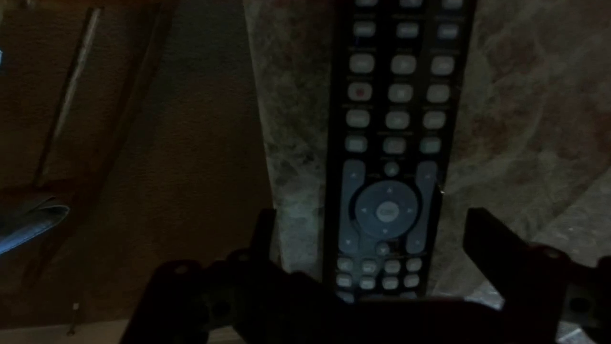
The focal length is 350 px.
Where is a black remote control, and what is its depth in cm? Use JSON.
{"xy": [387, 157], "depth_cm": 13.3}
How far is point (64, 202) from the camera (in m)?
0.523
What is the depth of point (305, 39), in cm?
14.3
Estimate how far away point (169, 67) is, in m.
0.673
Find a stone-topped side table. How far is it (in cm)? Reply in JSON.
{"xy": [525, 110], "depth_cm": 15.6}
